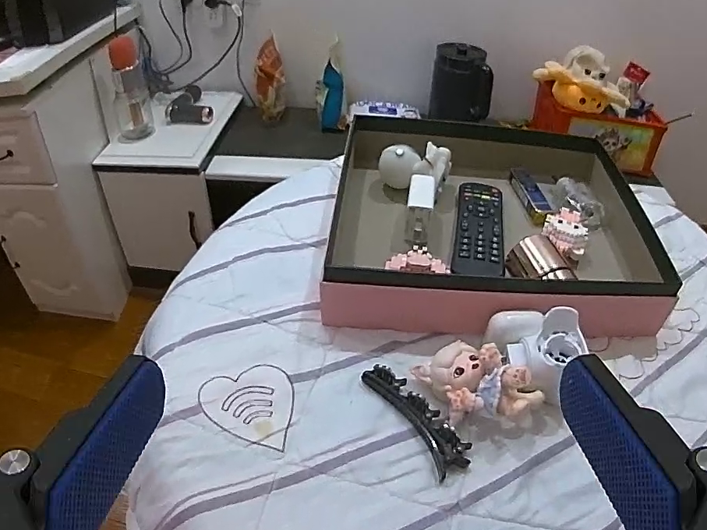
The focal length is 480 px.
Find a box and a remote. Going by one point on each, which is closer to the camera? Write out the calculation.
Box: pixel (491, 304), depth ≈ 33.0 cm
Remote: pixel (479, 227), depth ≈ 42.3 cm
Comparison: 33.0 < 42.3
Closer: box
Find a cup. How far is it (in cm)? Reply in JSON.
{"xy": [537, 260], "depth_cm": 35.5}
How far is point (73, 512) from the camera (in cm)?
6.1
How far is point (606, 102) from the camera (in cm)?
103.5
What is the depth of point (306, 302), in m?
0.370
